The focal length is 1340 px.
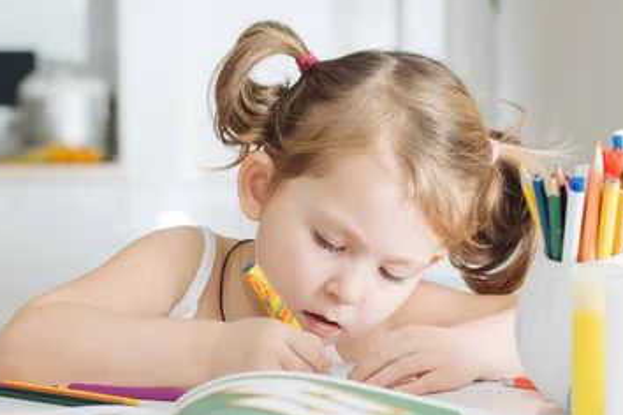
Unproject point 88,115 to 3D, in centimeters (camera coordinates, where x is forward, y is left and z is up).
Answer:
(396, 66, 27)

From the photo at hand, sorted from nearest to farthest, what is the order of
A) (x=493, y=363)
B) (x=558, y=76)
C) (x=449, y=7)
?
(x=493, y=363)
(x=558, y=76)
(x=449, y=7)

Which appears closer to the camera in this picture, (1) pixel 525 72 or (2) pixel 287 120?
(2) pixel 287 120

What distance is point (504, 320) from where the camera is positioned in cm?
111

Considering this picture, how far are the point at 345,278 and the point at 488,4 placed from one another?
8.59 feet

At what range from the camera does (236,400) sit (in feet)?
2.19

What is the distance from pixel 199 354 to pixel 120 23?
3.03m

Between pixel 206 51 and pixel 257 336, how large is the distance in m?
3.02

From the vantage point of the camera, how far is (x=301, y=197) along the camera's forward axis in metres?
1.20

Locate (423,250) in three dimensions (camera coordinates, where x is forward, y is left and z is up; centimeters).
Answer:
(115, -10, -4)

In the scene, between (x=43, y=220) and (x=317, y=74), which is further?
(x=43, y=220)

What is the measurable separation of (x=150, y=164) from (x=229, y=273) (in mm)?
2513

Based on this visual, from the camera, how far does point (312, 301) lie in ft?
3.84

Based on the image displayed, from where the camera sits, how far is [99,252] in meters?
3.75

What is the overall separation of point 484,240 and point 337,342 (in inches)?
7.0

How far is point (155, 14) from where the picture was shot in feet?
12.8

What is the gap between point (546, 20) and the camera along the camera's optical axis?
2.91 m

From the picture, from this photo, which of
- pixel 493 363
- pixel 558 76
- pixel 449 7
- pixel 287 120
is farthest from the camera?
pixel 449 7

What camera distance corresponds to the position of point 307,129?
122cm

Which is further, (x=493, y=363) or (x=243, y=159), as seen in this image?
(x=243, y=159)

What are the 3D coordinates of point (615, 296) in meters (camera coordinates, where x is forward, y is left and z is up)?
(0.68, -0.15, -0.04)

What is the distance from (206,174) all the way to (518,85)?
1063 millimetres

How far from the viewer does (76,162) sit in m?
3.79
